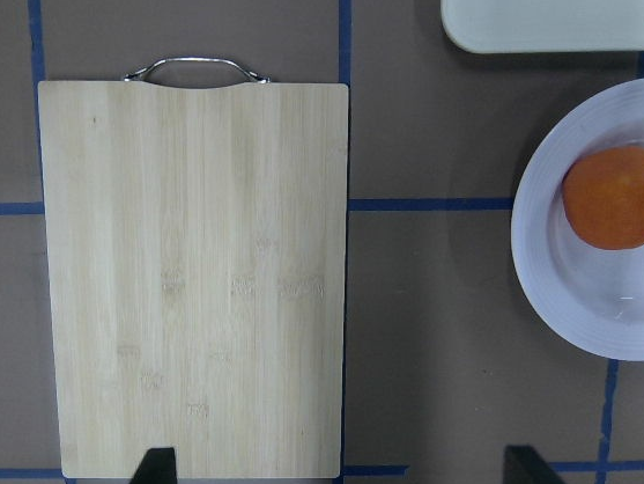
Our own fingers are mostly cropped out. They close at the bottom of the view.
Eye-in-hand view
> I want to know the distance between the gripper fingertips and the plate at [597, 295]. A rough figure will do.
Something like 0.37m.
